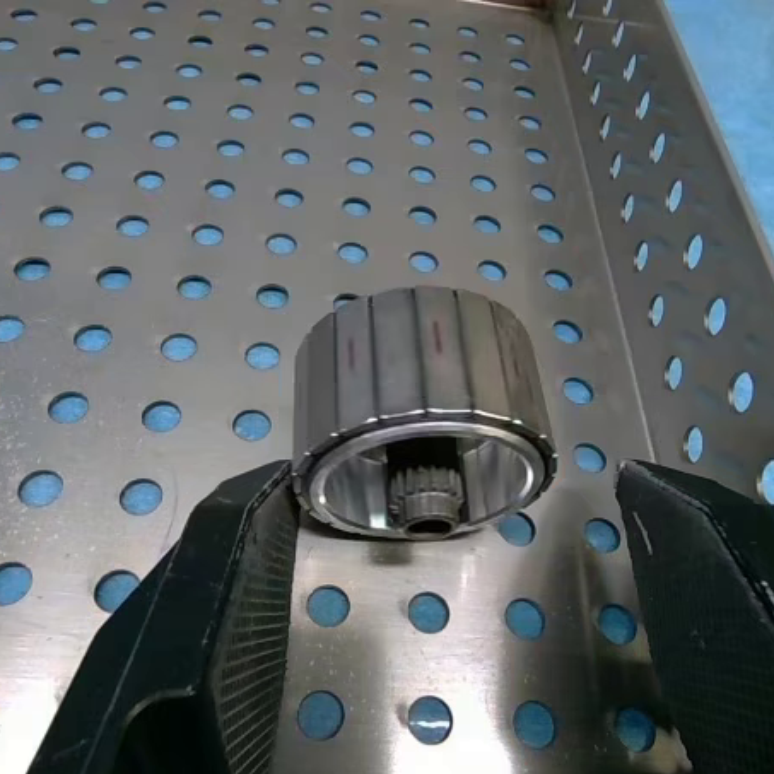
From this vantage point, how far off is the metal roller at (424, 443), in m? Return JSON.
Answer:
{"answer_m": 0.096}
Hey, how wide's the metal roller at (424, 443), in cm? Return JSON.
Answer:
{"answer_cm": 3.4}
